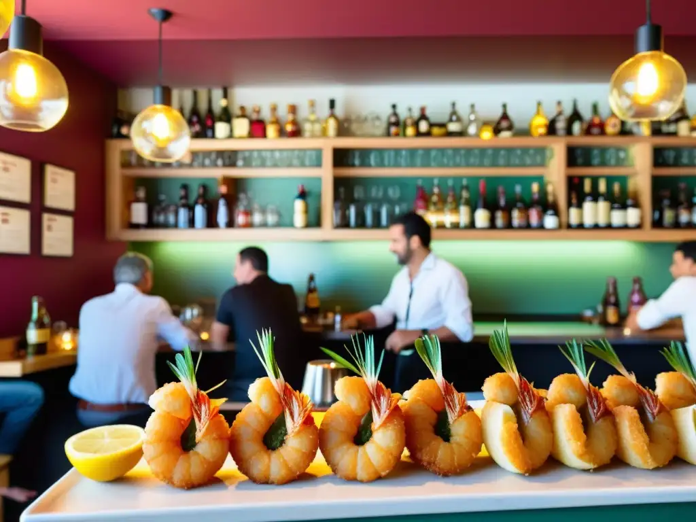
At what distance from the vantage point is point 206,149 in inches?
163

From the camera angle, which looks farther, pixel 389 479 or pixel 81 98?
pixel 81 98

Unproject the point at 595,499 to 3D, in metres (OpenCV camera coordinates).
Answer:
(0.42, 0.40, 1.01)

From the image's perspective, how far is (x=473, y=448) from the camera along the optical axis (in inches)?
43.3

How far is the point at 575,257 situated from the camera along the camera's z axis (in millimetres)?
4422

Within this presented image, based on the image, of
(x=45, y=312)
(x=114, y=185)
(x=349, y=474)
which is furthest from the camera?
(x=114, y=185)

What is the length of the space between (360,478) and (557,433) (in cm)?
38

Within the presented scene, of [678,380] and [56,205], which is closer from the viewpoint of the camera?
[678,380]

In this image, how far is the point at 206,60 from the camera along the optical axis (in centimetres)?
375

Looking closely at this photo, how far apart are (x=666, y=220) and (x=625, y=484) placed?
357 cm

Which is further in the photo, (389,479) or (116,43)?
(116,43)

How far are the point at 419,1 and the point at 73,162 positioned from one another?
2355 millimetres

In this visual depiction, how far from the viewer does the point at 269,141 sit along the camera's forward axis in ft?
13.4

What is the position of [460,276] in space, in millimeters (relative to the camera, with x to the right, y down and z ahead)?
(603, 86, 3229)

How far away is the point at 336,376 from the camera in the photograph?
2.08 metres

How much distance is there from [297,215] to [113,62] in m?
1.52

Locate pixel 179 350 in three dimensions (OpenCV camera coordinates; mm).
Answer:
(-879, 465, 3135)

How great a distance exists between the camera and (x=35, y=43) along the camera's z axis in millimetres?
1844

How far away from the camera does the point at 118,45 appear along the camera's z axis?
3.49 metres

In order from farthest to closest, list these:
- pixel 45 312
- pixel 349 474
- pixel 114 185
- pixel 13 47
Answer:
1. pixel 114 185
2. pixel 45 312
3. pixel 13 47
4. pixel 349 474

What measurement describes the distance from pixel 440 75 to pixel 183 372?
347 cm

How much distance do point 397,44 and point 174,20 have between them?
1229 mm

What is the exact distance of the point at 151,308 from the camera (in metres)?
2.82
